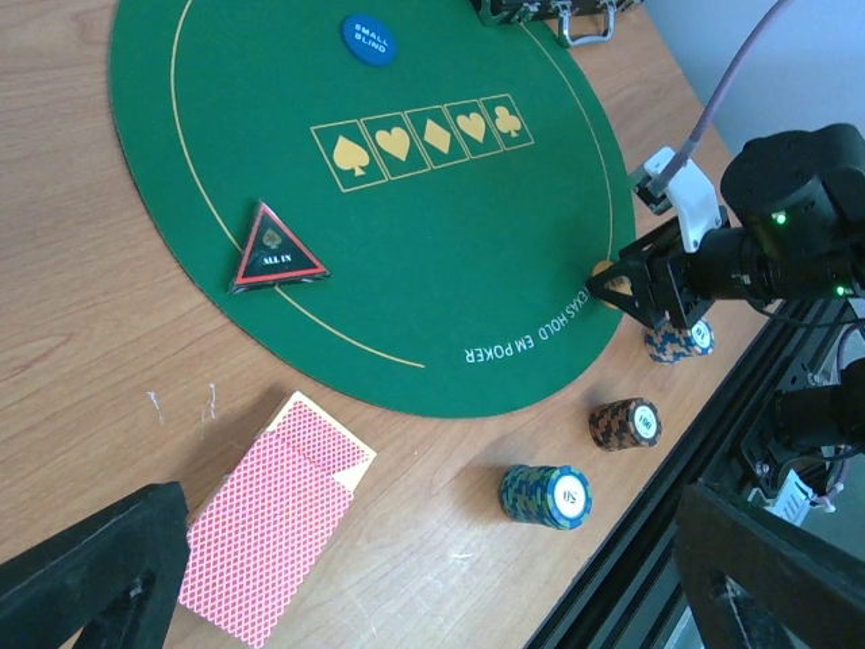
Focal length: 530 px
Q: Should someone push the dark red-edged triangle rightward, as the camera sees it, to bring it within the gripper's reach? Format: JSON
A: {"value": "yes"}
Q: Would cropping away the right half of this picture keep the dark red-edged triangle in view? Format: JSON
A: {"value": "yes"}
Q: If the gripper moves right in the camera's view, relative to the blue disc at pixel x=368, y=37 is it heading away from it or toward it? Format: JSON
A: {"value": "away from it"}
